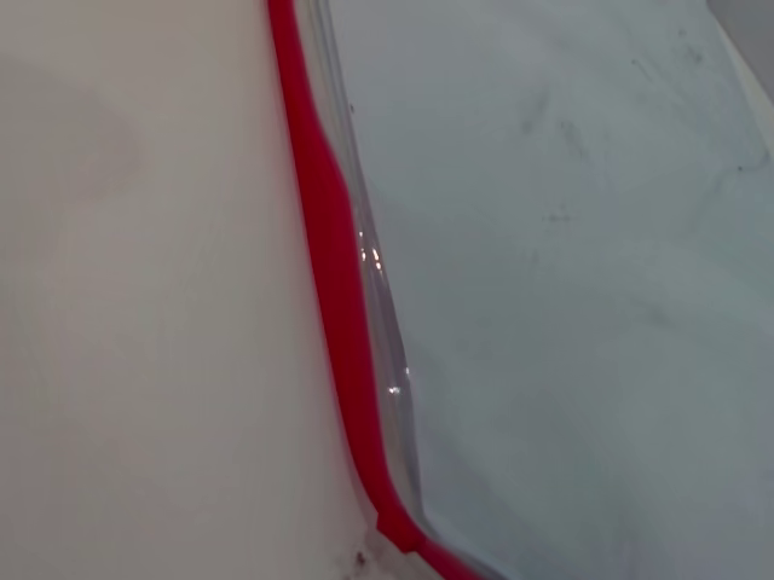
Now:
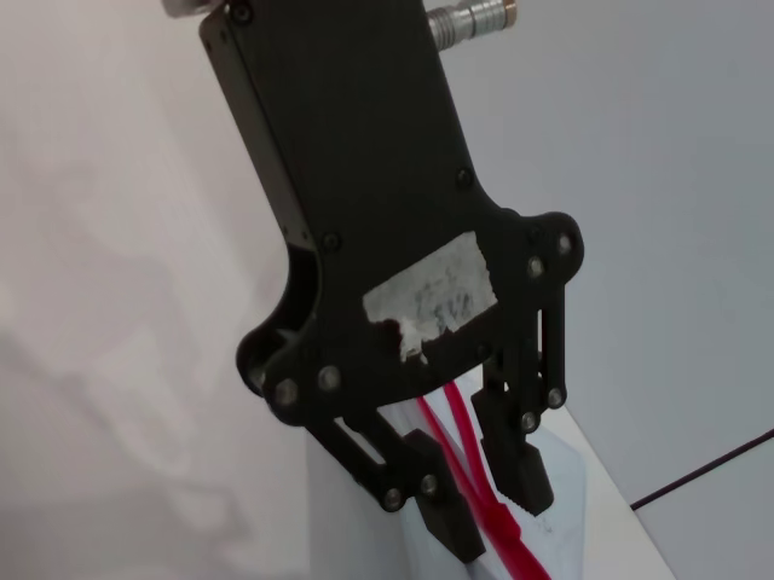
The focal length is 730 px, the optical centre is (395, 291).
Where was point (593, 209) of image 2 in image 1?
out of view
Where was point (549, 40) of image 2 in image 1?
out of view
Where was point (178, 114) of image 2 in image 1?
out of view
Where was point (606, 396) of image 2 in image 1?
out of view
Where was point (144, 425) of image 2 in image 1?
out of view
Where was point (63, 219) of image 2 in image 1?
out of view
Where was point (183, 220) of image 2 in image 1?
out of view
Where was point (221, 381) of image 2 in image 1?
out of view
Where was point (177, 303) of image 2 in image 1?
out of view
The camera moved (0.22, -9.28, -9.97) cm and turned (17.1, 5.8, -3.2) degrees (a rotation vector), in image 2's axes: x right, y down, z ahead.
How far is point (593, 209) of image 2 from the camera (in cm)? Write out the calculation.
In image 1: out of view, so can't triangulate
Depth ≈ 46.1 cm
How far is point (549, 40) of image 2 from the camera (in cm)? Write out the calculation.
In image 1: out of view, so can't triangulate
Depth ≈ 47.1 cm
